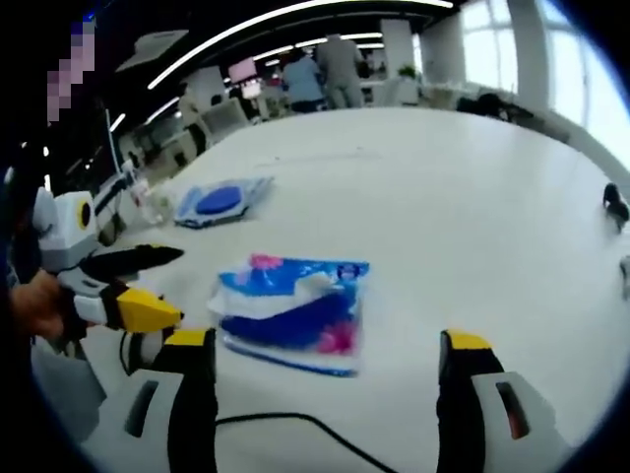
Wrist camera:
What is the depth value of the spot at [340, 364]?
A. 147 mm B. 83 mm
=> A
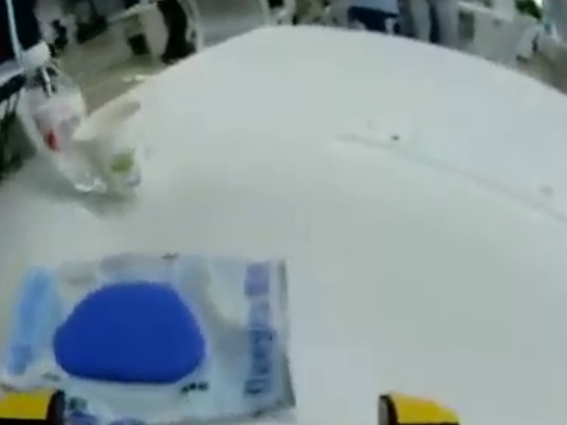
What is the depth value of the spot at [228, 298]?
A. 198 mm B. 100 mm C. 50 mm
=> A
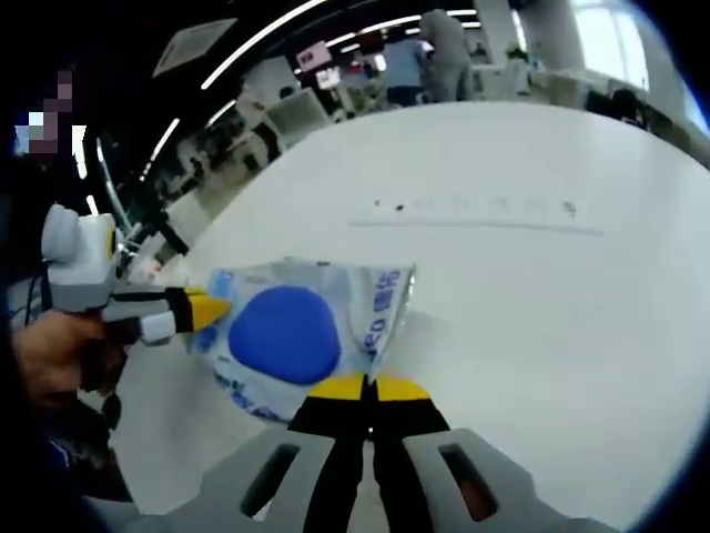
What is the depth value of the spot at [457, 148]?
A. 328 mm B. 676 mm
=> A
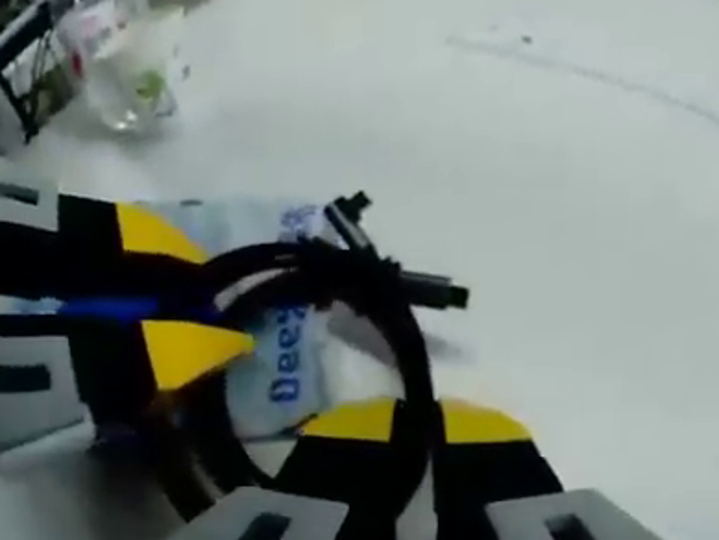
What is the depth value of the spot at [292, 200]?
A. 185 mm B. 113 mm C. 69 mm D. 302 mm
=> A
